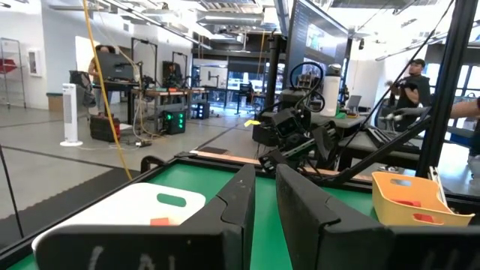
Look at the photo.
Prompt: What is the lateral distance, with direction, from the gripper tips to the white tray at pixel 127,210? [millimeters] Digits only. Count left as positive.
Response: 200

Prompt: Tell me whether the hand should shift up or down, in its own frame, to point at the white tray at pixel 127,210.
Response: down

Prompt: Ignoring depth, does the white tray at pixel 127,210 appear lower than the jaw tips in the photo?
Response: yes

